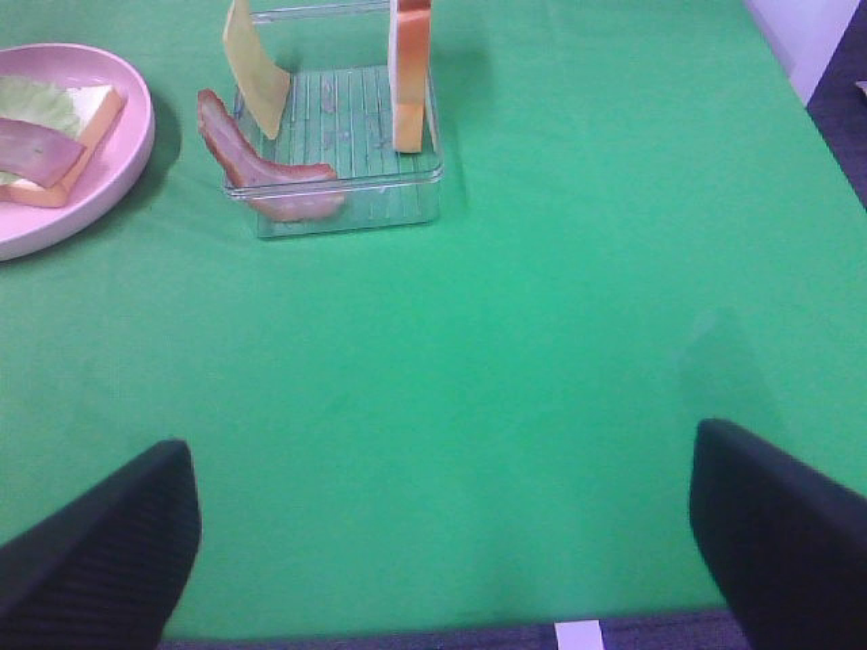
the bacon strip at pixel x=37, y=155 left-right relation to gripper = left
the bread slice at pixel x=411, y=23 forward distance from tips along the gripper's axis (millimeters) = 334
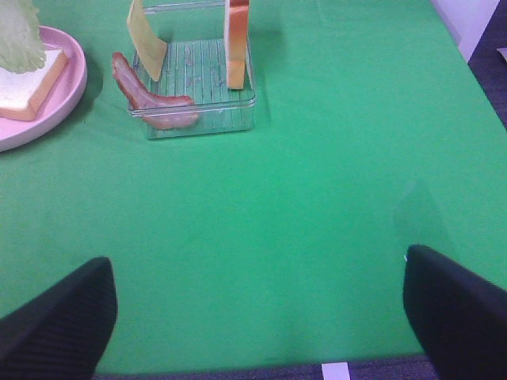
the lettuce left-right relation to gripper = left
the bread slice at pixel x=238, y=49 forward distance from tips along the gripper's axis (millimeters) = 355
